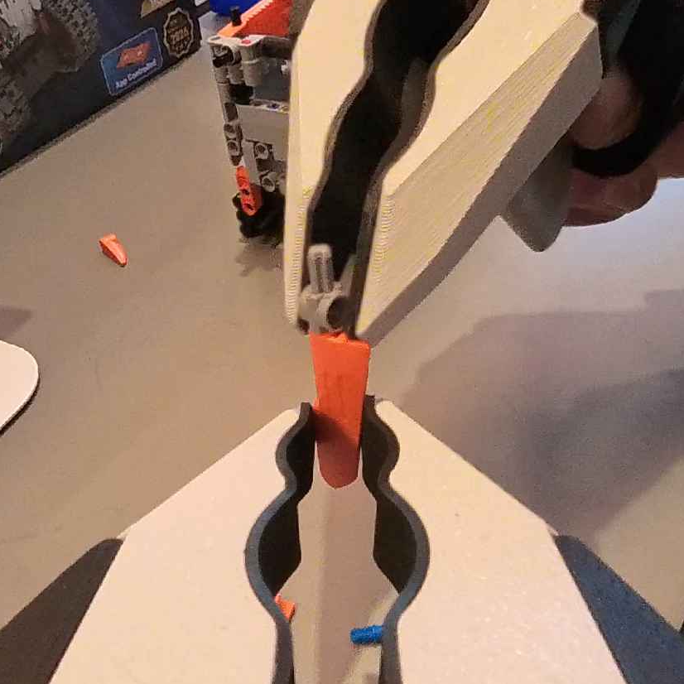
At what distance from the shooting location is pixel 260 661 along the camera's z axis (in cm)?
7.0

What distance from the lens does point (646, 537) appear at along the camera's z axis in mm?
222

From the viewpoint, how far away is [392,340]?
1.015ft

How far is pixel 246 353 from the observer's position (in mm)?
314

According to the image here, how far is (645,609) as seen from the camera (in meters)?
0.078

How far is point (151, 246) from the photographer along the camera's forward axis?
38.6cm

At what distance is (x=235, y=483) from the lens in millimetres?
103

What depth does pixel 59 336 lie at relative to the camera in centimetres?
33.7

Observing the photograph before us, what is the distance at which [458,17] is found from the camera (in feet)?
0.541
